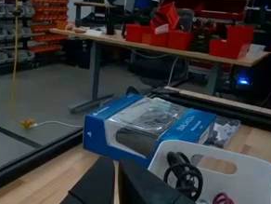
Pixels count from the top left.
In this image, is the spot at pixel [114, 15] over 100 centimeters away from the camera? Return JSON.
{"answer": true}
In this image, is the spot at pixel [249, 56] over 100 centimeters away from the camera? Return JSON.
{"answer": true}
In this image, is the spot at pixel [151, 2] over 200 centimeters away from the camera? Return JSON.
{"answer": true}
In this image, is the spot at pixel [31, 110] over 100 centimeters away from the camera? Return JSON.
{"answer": true}
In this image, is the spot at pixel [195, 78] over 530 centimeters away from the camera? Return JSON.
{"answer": false}
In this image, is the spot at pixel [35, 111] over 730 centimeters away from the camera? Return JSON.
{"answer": false}
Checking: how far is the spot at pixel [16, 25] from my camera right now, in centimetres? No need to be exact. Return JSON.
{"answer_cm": 384}
